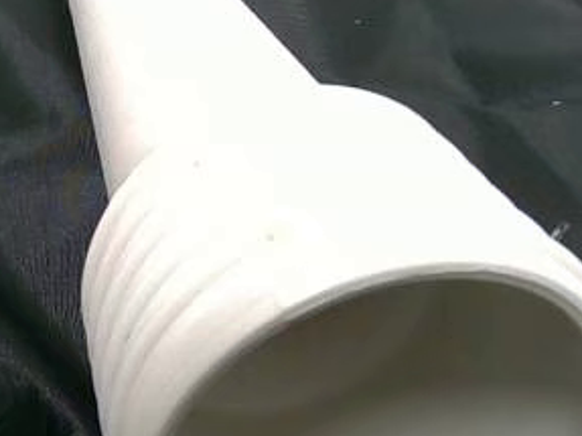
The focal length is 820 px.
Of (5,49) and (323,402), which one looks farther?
(5,49)

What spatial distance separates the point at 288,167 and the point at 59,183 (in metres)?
0.068

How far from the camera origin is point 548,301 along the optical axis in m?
0.074

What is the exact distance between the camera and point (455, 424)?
92 mm

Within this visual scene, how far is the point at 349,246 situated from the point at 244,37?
68 millimetres

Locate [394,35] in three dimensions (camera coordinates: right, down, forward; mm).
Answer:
(23, -42, 199)

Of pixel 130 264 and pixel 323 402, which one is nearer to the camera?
pixel 130 264

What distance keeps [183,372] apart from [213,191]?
0.020 metres

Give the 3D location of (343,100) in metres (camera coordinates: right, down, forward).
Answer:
(0.005, -0.013, 0.091)

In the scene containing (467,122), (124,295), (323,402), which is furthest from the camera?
(467,122)

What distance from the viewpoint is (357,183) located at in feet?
0.240

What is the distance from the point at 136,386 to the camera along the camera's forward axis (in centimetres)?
6.5

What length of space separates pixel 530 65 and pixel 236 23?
0.274 feet

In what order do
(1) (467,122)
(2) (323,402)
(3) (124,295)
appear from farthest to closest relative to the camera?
(1) (467,122) → (2) (323,402) → (3) (124,295)

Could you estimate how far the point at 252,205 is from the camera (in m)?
0.072

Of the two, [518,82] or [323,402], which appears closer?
[323,402]

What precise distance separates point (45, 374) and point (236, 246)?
0.047 m

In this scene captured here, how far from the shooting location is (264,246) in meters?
0.066

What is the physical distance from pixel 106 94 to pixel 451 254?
0.228ft

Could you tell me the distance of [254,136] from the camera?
8.3 cm

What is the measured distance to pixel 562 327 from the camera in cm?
7.8

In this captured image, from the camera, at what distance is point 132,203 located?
8.1 centimetres

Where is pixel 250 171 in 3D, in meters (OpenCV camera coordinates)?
(-0.004, -0.004, 0.077)
